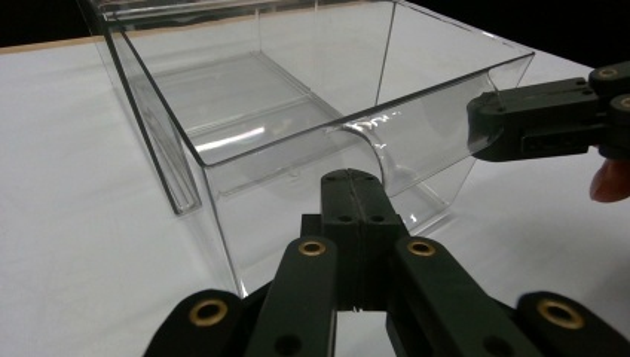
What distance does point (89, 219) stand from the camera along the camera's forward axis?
0.190 metres

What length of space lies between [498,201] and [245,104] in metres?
0.216

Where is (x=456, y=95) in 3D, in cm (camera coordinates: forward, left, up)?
(10.2, -4.5, 2.6)

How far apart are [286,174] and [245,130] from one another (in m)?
0.190

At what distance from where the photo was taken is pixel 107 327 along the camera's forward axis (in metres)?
0.146

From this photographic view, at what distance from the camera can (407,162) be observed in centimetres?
10.9

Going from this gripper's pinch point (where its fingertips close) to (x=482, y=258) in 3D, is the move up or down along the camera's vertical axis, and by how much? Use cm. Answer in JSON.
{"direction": "down", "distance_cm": 3.8}

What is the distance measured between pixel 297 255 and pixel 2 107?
33.6 centimetres

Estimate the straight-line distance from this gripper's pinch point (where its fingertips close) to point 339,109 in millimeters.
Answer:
181

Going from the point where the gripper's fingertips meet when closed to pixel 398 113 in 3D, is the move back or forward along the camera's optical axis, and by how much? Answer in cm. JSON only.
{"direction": "back", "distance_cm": 2.1}

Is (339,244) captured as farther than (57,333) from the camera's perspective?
No

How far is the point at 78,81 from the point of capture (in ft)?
1.008

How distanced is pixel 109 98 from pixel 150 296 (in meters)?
0.210

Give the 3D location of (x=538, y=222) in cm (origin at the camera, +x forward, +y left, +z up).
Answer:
(20.6, -14.4, -2.8)

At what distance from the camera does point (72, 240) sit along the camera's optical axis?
0.179 m

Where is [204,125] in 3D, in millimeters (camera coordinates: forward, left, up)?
(263, 91, 43)

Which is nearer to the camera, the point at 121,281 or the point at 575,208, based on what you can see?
the point at 121,281

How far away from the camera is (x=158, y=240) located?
182mm

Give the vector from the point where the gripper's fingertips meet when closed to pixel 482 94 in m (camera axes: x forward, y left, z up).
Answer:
(0.003, -0.051, 0.038)

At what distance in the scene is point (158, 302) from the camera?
0.512 ft

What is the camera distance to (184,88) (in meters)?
0.304

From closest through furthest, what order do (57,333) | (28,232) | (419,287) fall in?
1. (419,287)
2. (57,333)
3. (28,232)

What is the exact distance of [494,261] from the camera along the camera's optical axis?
18.3 cm

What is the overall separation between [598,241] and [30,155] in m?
0.382

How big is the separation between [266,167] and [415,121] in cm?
4.9

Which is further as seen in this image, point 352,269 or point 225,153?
point 225,153

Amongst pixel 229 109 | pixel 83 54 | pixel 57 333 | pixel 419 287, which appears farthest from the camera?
pixel 83 54
